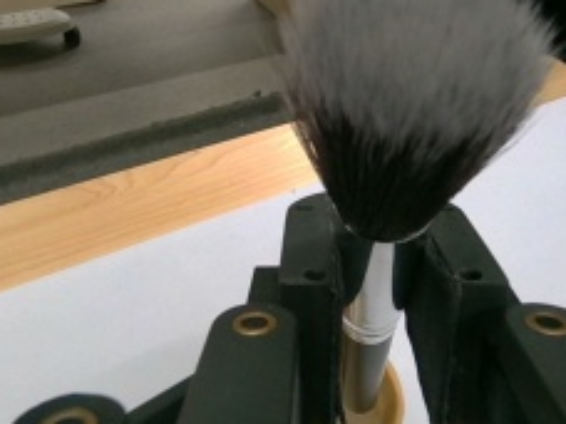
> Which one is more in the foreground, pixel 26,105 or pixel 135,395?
pixel 135,395
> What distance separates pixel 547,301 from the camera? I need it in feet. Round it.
roughly 1ft
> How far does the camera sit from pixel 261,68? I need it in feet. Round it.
roughly 6ft
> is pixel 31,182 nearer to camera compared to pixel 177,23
yes
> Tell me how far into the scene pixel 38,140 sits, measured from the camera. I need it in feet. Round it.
roughly 5ft
